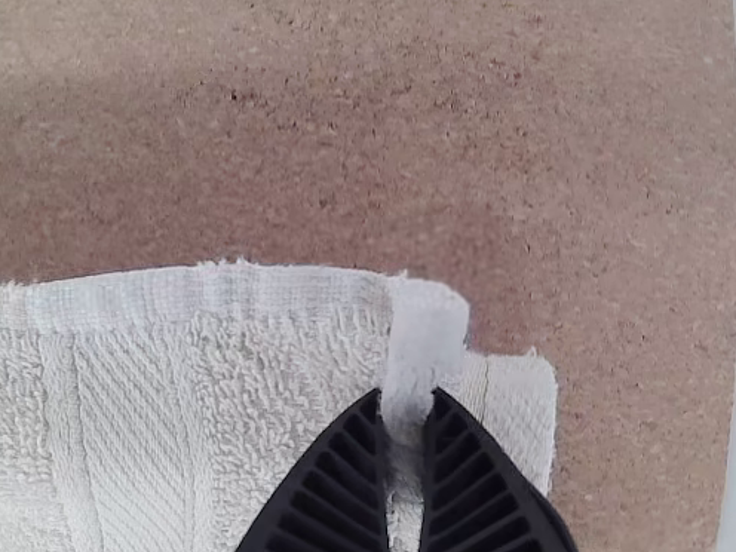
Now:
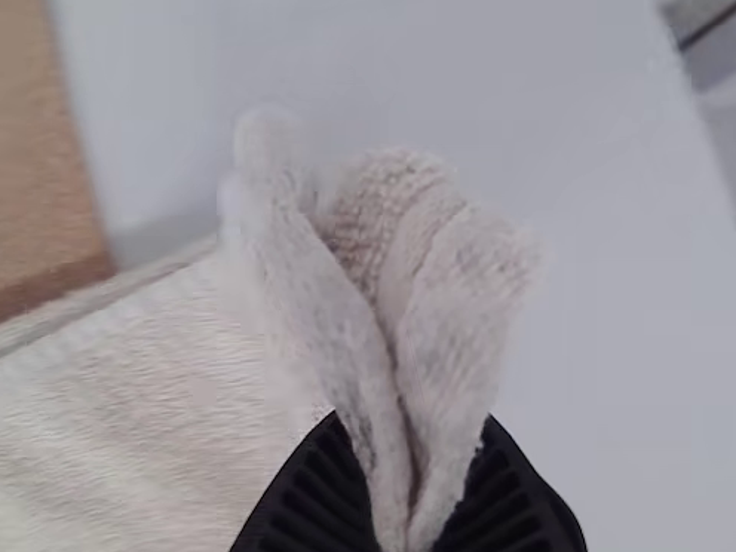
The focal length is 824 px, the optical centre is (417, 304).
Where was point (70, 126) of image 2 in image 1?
[719, 41]
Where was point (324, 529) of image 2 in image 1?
on the gripper
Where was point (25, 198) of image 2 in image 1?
[662, 79]
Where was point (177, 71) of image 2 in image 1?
out of view
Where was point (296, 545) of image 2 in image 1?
on the gripper
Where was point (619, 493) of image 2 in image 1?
out of view
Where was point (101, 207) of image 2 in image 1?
out of view
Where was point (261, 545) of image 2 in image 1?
on the gripper
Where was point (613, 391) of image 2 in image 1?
out of view
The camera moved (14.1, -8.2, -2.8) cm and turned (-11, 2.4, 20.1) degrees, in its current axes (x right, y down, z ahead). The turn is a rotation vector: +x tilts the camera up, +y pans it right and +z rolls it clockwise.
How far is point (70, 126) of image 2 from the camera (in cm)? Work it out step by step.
Match in image 1: (719, 41)
Lens distortion: too large to triangulate
Depth by eye ≈ 21.5 cm
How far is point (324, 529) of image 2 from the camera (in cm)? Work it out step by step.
Match in image 1: it moves with the camera, so can't triangulate
Depth by eye ≈ 11.5 cm
